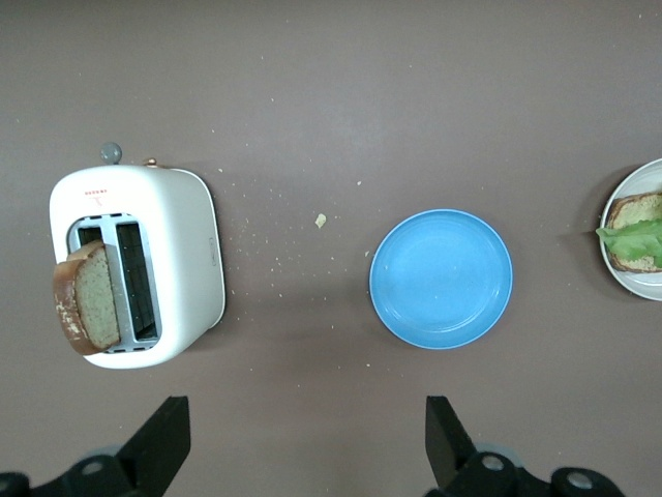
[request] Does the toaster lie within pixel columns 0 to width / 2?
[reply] yes
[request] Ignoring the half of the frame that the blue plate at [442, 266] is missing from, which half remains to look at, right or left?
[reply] right
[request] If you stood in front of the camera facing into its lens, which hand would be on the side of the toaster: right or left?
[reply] right
